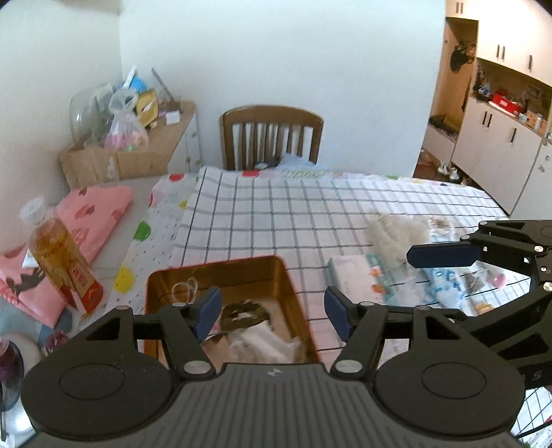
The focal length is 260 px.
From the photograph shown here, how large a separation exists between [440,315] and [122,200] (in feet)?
1.884

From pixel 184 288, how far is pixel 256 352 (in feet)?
0.472

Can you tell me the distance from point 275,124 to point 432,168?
7.408ft

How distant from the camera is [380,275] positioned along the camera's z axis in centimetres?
37.2

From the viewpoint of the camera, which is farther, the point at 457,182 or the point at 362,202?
the point at 457,182

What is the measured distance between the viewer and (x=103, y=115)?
0.567 m

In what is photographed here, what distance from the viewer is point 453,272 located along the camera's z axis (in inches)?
15.29

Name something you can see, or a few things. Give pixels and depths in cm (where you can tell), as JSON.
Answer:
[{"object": "amber bottle", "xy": [58, 258], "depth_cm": 24.5}, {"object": "red tin", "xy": [217, 264], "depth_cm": 33.2}, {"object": "brown scrunchie", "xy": [243, 312]}, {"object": "wooden chair", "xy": [272, 134], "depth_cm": 117.2}, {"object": "tissue pack", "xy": [358, 279], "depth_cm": 36.5}, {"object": "crumpled white cloth", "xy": [262, 345], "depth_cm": 25.6}]

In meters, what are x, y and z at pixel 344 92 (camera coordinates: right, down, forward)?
(0.349, -0.675, 1.107)

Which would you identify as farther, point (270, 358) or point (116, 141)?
point (116, 141)

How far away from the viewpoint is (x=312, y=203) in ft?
1.778

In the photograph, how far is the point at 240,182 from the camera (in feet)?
1.951

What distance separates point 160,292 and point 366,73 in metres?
1.274

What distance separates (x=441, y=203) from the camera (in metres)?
0.580

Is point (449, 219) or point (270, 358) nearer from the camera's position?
point (270, 358)

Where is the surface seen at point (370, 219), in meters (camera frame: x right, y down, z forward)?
(0.203, -0.023, 0.514)

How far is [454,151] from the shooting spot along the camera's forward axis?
88.09 inches

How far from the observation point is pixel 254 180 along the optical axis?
0.602m
